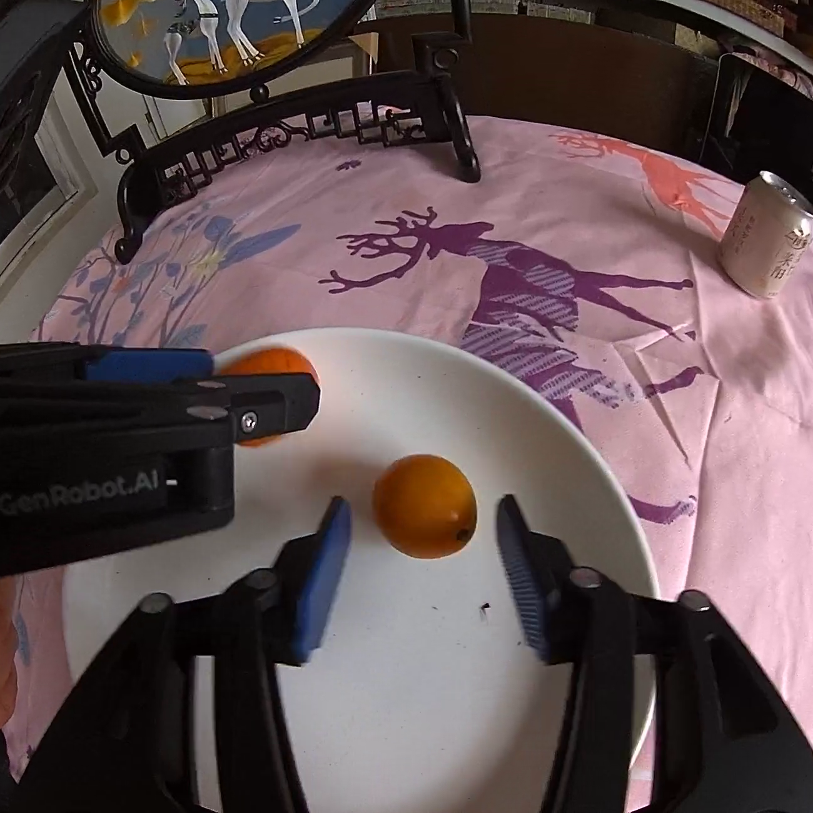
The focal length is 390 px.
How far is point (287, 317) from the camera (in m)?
0.212
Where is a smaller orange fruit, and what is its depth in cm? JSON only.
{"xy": [426, 505], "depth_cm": 11.2}
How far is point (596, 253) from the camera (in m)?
0.226
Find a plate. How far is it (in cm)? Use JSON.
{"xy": [406, 688], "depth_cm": 11.6}
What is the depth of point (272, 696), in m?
0.046
